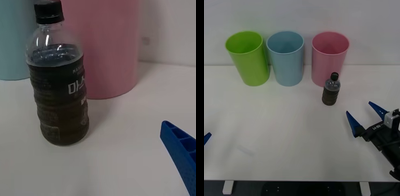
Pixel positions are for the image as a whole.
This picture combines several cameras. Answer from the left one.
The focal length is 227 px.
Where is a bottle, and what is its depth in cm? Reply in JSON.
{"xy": [58, 73], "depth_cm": 24.9}
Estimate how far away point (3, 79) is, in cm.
48.4
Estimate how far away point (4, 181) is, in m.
0.258
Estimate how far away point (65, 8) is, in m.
0.327
